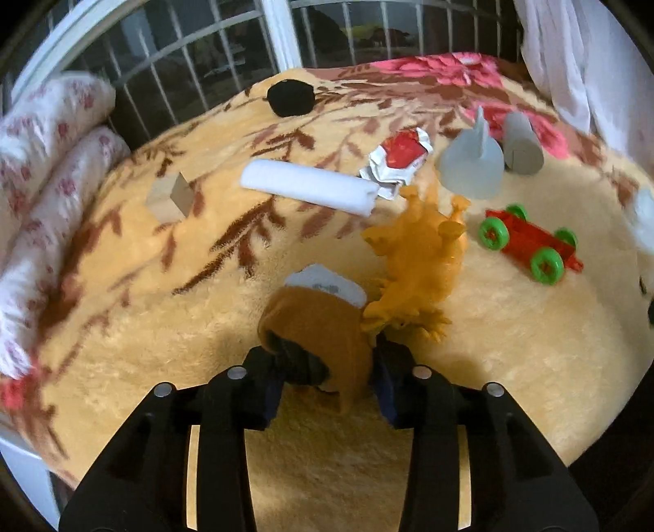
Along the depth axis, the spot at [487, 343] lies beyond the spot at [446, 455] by 5.0 centimetres.
